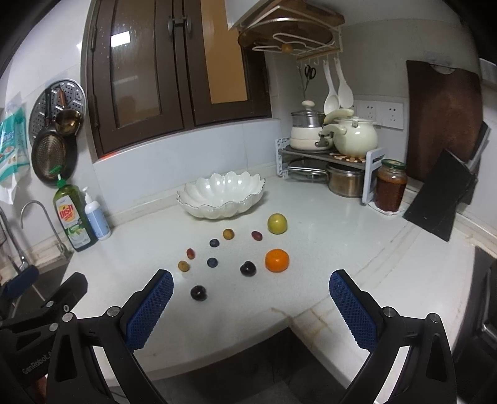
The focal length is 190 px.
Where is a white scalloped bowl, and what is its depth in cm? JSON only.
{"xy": [222, 194], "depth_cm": 69.1}
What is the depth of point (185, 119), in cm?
64.9
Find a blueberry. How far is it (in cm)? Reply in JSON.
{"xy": [214, 242], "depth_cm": 43.5}
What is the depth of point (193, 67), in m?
0.564
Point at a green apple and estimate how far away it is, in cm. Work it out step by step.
Position in the image: (277, 223)
Opposite edges: (277, 213), (277, 234)
Size in pixels = 234 - 213 = 21 px
Actual size: about 5.0 cm
Distance from the camera = focal length * actual size / size in pixels = 190 * 5.0 / 21 = 45.2 cm
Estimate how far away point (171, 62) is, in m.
0.518
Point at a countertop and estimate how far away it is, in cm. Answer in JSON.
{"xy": [326, 248], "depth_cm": 38.8}
